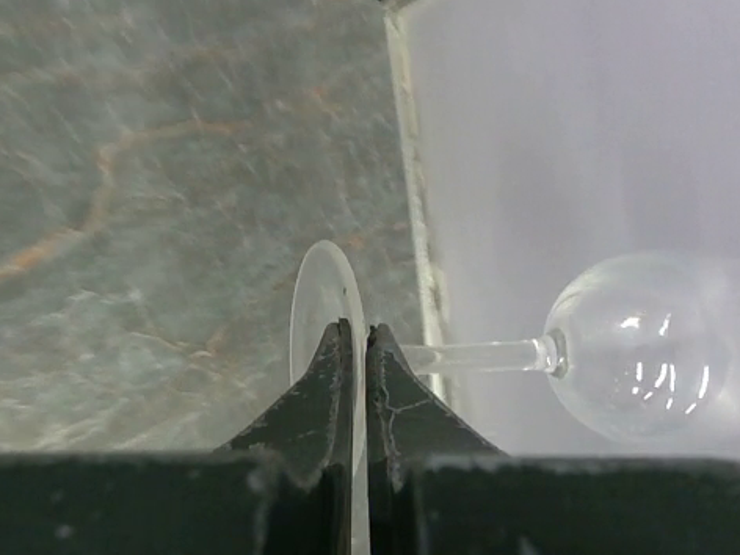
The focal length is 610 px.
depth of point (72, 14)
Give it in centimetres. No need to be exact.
31 centimetres
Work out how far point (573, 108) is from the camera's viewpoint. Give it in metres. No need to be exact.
0.39 metres
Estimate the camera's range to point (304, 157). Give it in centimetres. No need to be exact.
40 centimetres
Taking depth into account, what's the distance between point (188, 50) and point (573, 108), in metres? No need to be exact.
0.24 metres
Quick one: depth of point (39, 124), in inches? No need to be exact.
12 inches
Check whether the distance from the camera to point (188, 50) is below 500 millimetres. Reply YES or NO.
YES
